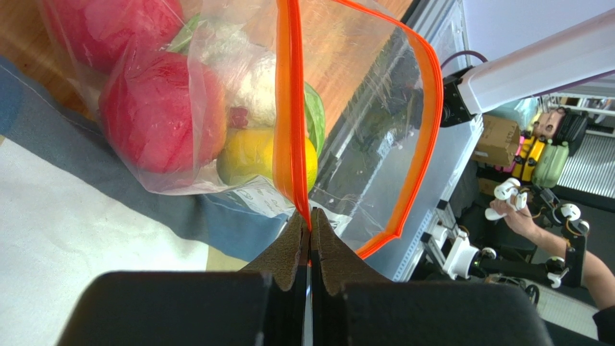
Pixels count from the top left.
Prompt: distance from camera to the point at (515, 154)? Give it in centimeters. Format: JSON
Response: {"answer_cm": 358.4}

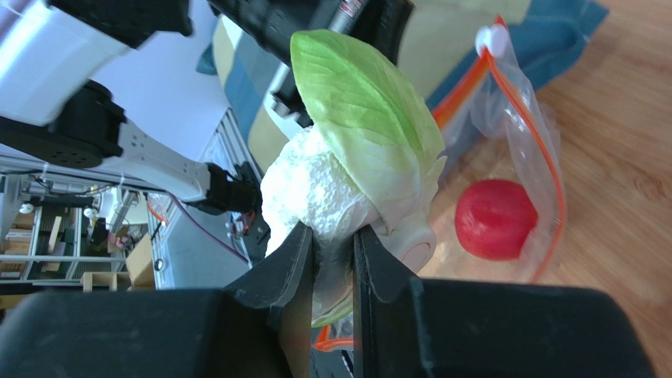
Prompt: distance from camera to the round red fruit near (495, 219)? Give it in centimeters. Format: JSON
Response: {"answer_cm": 32.7}

